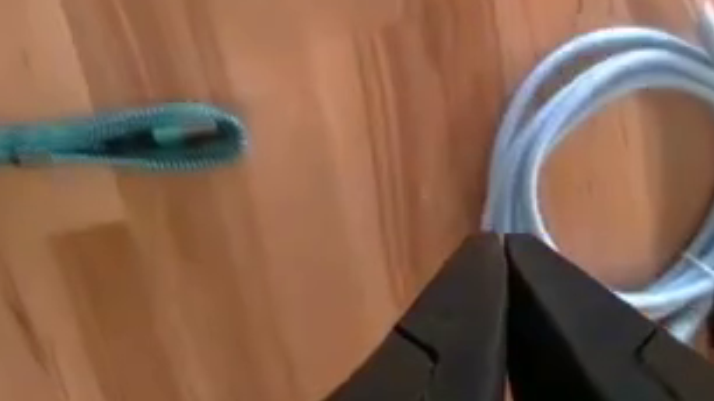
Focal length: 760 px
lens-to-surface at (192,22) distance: 299 mm
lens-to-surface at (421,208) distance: 332 mm
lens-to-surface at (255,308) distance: 342 mm
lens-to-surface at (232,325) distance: 344 mm
